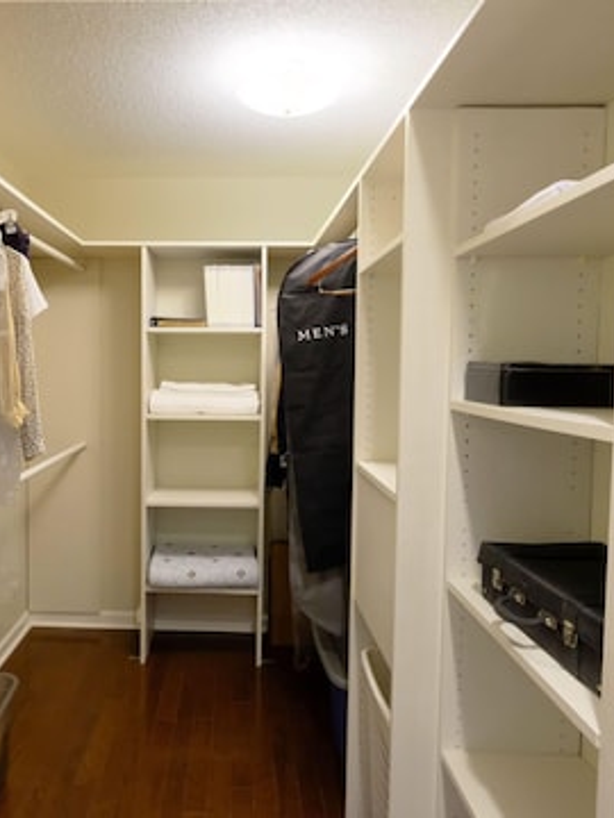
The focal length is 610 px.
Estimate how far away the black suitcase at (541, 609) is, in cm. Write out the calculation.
Edge pixels: (593, 541), (593, 693)
Physical size ≈ 25.3 cm
Size in the image = 693 − 541 = 152 px
Depth = focal length × physical size ÷ size in the image = 610 × 25.3 ÷ 152 = 101.5 cm
